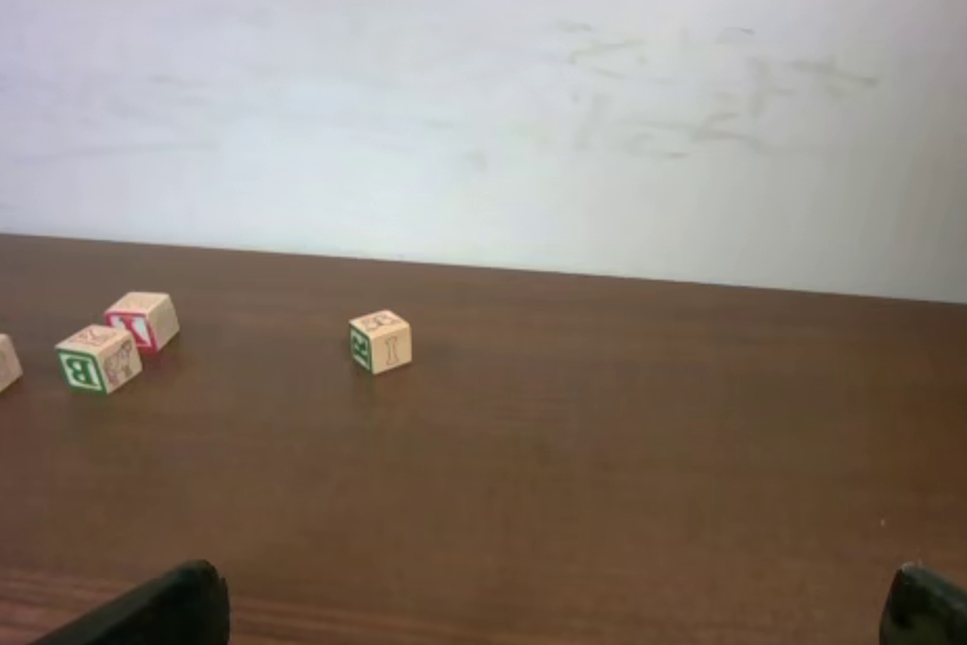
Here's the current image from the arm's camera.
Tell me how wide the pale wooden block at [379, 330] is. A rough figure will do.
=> 39 mm
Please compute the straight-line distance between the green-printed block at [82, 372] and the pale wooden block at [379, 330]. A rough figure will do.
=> 181 mm
